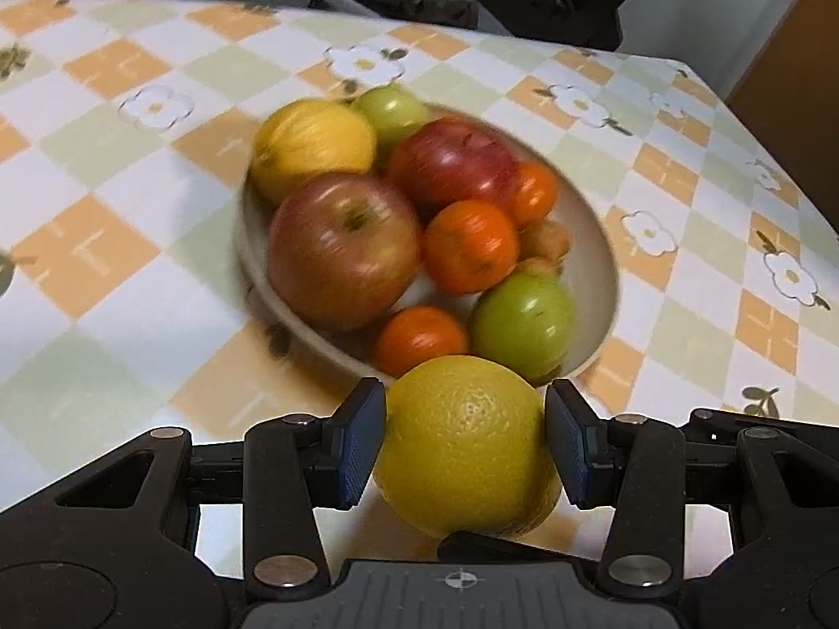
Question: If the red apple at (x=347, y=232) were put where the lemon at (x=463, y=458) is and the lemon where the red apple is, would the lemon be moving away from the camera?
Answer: Yes

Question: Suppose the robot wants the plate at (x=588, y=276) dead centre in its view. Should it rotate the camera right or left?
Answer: Right

